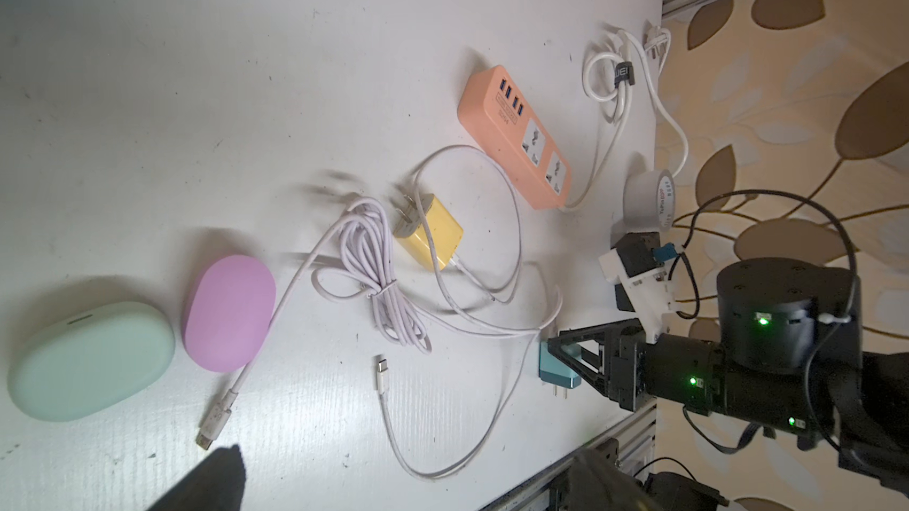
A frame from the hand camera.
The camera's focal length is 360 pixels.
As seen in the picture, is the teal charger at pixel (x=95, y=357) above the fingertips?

Yes.

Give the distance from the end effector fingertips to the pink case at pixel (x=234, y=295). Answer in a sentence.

The Euclidean distance from the gripper fingertips to the pink case at pixel (x=234, y=295) is 135 mm.

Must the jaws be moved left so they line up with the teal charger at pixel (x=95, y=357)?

yes

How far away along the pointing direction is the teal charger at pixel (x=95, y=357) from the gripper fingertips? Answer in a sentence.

Measured along the approach axis, the fingertips are short of the teal charger at pixel (x=95, y=357) by 58 mm.

